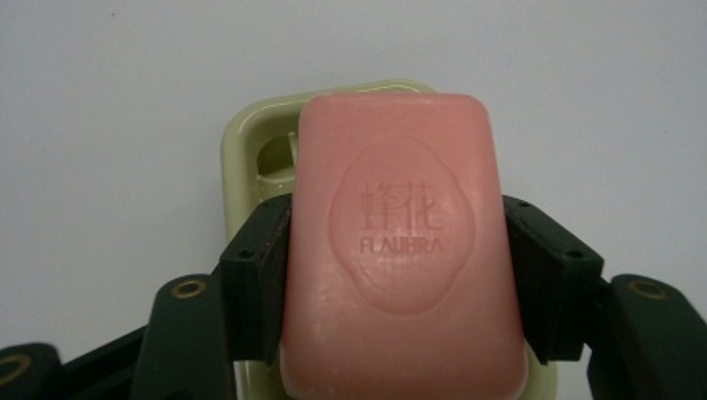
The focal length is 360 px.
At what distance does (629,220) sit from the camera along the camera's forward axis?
151mm

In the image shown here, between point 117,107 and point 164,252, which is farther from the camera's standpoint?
point 117,107

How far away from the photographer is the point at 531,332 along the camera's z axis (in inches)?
3.04

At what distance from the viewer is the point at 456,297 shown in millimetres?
74

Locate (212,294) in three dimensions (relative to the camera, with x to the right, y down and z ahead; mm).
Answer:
(-25, 17, 64)

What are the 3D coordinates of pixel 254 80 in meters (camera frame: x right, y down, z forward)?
(-0.049, -0.059, 0.178)

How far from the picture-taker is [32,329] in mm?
128

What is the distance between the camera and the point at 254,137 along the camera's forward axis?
13.1 centimetres

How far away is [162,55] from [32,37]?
0.228 ft

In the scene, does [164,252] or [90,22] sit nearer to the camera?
[164,252]

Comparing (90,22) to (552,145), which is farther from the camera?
(90,22)

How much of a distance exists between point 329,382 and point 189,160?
123 mm

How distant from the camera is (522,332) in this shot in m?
0.078

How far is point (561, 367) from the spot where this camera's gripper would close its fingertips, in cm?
7.2

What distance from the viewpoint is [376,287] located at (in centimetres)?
7.5

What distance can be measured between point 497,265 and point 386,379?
0.109ft

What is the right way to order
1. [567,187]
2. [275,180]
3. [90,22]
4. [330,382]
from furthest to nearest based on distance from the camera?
[90,22] > [567,187] > [275,180] > [330,382]

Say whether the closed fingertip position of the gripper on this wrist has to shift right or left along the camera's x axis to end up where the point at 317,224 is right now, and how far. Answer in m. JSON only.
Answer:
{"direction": "left", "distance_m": 0.018}

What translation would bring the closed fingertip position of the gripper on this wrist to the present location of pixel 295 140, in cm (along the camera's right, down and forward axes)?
(-3.2, -3.1, 2.8)

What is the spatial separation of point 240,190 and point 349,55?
0.104 meters

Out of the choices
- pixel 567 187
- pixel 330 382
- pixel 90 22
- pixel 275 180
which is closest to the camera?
pixel 330 382

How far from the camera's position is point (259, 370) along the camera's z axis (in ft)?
0.264

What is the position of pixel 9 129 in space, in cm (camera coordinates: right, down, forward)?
(-15.6, -3.2, 16.2)

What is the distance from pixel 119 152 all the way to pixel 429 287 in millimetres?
151

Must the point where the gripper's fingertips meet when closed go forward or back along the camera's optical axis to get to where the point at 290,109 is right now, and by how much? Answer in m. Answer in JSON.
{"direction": "forward", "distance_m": 0.019}

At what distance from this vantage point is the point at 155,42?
0.187 meters

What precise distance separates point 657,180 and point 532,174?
5.6 cm
